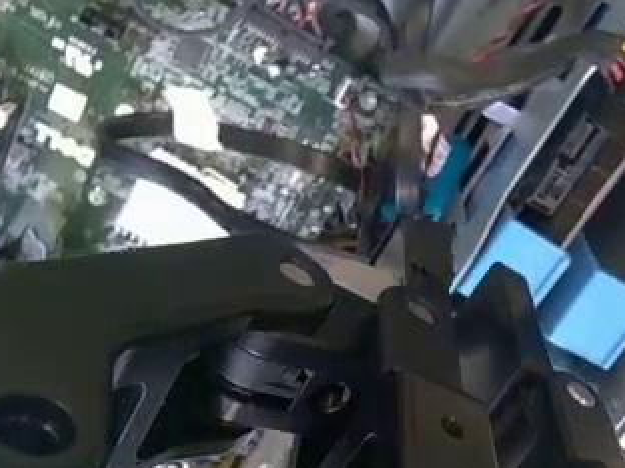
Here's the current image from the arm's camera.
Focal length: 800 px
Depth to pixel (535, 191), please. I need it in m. Approx. 0.212 m
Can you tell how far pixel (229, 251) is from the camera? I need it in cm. Approx. 11.1 cm
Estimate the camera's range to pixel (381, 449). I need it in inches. Approx. 3.5 in
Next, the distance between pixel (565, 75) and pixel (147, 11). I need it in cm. Approx. 18.2 cm
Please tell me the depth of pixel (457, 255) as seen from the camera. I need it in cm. Approx. 23.2 cm
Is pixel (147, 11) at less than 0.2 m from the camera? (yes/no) No
